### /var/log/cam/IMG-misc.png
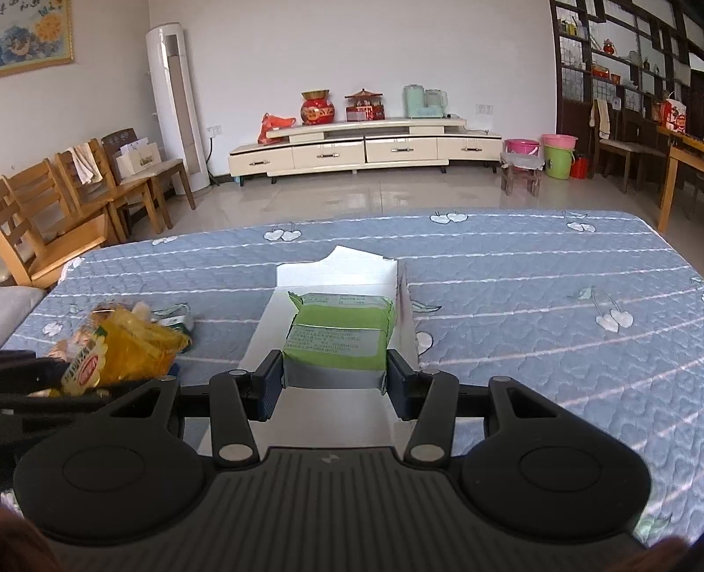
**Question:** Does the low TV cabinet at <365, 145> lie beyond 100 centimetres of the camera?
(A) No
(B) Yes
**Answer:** (B) Yes

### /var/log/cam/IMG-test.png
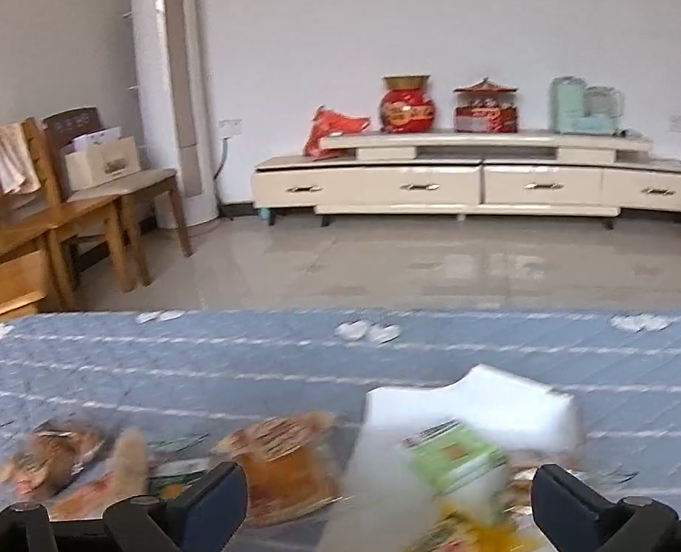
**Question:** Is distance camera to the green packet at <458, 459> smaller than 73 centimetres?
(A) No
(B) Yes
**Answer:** (B) Yes

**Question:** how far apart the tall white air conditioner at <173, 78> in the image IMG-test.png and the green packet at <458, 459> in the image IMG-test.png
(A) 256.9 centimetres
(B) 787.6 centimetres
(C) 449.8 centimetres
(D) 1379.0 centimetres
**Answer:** (A) 256.9 centimetres

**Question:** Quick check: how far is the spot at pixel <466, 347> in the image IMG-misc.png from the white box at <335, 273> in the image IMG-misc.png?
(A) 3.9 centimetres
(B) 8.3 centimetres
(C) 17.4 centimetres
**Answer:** (C) 17.4 centimetres

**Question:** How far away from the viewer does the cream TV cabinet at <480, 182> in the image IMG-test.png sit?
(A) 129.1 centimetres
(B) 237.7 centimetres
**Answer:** (B) 237.7 centimetres

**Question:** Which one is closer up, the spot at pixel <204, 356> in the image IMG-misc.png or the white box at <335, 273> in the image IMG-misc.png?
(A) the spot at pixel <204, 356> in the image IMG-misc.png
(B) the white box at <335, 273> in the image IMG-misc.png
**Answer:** (A) the spot at pixel <204, 356> in the image IMG-misc.png

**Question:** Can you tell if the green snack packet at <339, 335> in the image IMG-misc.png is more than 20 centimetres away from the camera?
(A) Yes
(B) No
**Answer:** (B) No

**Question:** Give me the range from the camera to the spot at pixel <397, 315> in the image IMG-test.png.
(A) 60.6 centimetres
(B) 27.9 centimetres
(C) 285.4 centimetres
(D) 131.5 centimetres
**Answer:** (A) 60.6 centimetres

